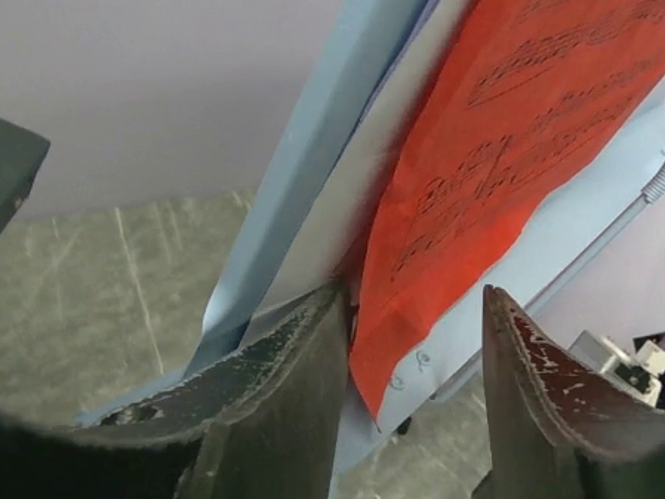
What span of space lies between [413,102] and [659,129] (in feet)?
1.12

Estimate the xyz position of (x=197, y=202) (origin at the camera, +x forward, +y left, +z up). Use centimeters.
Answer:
(83.9, 16.4, 6.0)

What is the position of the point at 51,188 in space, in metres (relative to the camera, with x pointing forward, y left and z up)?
(0.700, 0.280, 0.063)

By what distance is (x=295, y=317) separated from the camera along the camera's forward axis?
0.394 feet

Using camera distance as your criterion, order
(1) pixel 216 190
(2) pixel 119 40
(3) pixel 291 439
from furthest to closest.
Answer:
(1) pixel 216 190 → (2) pixel 119 40 → (3) pixel 291 439

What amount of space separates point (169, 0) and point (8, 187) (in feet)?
1.16

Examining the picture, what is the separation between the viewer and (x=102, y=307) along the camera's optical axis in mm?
675

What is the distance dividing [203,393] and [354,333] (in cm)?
6.1

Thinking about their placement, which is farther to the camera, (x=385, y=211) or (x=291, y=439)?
(x=385, y=211)

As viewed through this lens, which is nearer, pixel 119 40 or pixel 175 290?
pixel 119 40

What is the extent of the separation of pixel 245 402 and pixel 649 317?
76.8 centimetres

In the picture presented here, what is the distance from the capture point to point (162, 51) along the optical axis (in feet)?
2.11

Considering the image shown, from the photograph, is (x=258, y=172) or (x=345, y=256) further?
(x=258, y=172)

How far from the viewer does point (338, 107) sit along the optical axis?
3.93 inches

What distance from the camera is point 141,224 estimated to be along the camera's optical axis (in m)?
0.77

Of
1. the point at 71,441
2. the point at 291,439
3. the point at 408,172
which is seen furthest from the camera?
the point at 408,172

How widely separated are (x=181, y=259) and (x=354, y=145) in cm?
67.7

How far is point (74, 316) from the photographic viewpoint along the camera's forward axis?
2.147 ft

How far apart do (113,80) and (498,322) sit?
1.973 ft

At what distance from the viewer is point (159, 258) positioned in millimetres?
749

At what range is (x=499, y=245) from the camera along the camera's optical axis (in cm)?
20.4

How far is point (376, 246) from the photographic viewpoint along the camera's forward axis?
0.429 ft

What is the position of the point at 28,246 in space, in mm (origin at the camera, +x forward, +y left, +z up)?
(685, 293, 4)
